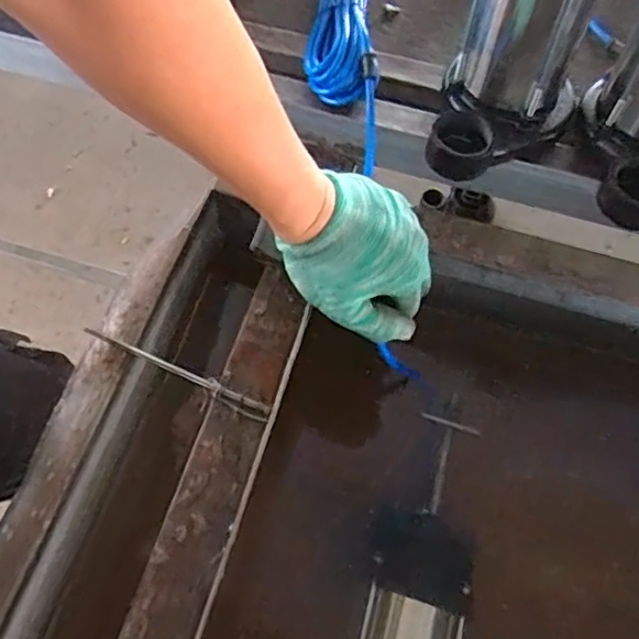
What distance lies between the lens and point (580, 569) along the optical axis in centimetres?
62.7

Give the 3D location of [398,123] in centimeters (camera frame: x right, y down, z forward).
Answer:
(7.5, -18.7, 59.9)

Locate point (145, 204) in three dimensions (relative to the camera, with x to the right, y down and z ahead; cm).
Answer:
(-42.1, -28.4, 155.8)

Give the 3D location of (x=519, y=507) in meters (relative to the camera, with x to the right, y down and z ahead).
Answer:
(0.194, 0.179, 0.660)

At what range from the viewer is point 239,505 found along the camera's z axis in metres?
0.450

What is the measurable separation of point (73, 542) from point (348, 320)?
0.860ft

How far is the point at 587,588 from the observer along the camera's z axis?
0.619 metres

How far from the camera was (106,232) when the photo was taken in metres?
1.482

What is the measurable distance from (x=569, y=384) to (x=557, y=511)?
120mm

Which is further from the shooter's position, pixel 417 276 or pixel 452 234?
pixel 452 234

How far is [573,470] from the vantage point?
64.3 centimetres

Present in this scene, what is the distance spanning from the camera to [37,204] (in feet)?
5.134

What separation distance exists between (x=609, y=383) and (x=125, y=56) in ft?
1.704

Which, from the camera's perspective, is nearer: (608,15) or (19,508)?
(19,508)

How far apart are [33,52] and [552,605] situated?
2.441ft

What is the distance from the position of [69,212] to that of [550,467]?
1.276 metres

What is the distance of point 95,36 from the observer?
0.935 ft

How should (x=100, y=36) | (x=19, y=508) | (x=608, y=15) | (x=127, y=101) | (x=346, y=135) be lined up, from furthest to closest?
(x=608, y=15) > (x=346, y=135) > (x=19, y=508) > (x=127, y=101) > (x=100, y=36)

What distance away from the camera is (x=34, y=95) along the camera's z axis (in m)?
1.663

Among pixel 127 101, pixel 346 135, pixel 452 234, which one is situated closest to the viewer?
pixel 127 101

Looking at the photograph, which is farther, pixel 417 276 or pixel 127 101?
pixel 417 276

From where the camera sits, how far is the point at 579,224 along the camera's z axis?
62.1 cm

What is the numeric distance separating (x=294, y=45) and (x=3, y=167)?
123.7 cm
